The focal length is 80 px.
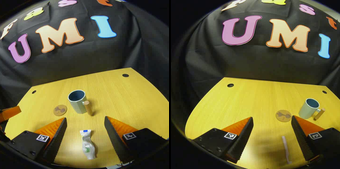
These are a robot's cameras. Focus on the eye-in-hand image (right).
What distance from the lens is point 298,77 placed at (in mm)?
580

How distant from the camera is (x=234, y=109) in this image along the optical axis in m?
0.35

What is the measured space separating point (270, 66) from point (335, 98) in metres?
0.64

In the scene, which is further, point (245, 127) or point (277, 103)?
point (277, 103)

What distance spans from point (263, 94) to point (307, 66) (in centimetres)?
45.4

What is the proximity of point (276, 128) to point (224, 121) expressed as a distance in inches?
8.85

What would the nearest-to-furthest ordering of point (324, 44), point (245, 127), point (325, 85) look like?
1. point (245, 127)
2. point (324, 44)
3. point (325, 85)

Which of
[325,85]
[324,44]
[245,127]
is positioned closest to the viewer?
[245,127]

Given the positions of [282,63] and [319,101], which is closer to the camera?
[319,101]

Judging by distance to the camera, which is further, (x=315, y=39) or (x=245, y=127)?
(x=315, y=39)

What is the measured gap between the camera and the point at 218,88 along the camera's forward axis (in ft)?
1.66

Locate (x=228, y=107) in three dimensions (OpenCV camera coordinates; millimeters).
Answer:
(-147, 131, 354)

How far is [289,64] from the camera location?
1.760 ft

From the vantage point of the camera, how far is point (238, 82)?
0.60m

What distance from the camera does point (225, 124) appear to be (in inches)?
10.44

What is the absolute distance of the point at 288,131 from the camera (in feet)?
0.73

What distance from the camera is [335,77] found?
0.43m

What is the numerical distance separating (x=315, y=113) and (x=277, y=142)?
265 mm

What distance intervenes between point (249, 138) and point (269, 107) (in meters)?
0.20

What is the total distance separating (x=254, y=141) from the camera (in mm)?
200

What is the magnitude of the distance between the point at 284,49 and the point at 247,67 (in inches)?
13.19

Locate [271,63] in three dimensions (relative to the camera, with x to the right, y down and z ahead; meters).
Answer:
(0.123, -0.190, 0.563)

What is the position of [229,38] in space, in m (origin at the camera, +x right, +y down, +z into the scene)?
(-0.236, -0.407, 0.469)
